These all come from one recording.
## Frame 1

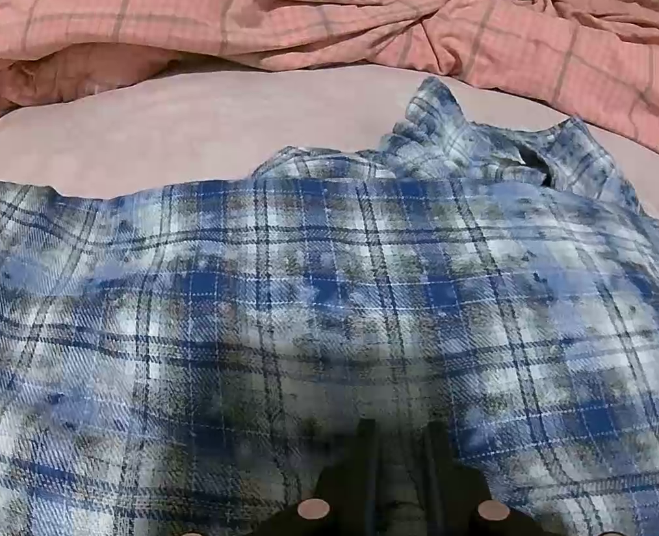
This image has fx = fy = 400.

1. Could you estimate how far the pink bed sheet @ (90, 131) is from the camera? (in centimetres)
approx. 28.8 cm
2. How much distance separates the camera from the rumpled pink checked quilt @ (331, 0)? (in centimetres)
approx. 38.5 cm
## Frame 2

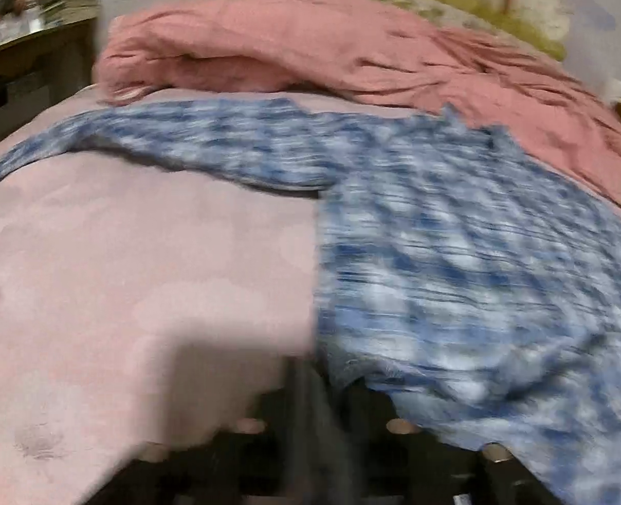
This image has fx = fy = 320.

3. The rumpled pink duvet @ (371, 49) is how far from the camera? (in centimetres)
approx. 49.6 cm
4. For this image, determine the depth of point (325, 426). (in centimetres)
approx. 9.9 cm
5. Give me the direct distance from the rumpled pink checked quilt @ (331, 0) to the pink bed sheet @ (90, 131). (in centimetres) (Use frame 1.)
approx. 28.7 cm
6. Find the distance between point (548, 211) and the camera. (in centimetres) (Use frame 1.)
approx. 15.8 cm
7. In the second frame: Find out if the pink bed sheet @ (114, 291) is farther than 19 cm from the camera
no
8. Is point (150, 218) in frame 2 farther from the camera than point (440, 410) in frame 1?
yes
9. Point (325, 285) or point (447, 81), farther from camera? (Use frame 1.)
point (447, 81)
